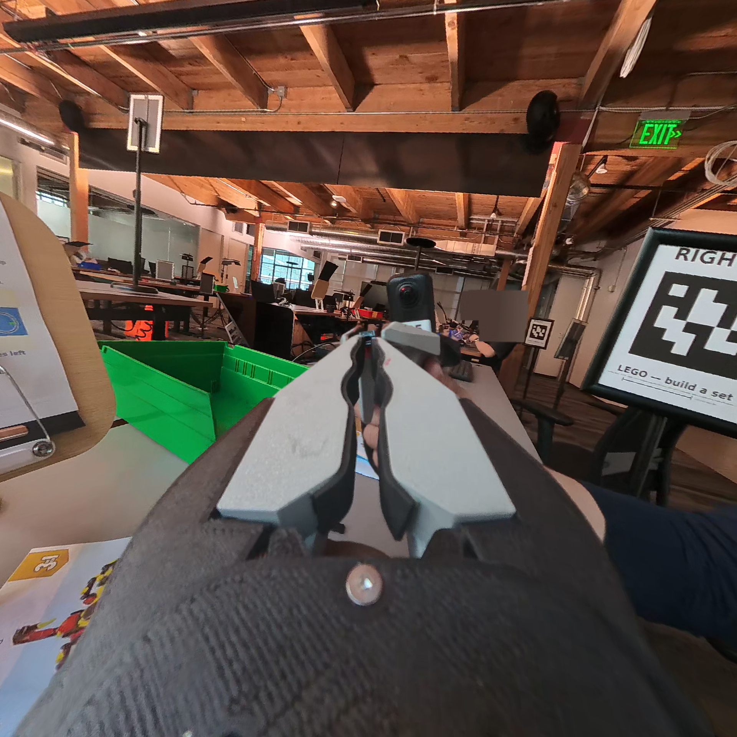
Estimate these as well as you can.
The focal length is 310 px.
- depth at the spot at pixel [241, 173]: 4.43 m
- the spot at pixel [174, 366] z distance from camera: 0.54 m
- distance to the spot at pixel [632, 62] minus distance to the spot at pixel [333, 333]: -2.28 m
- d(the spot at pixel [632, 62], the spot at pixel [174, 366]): 3.64 m
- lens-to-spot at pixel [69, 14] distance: 2.84 m
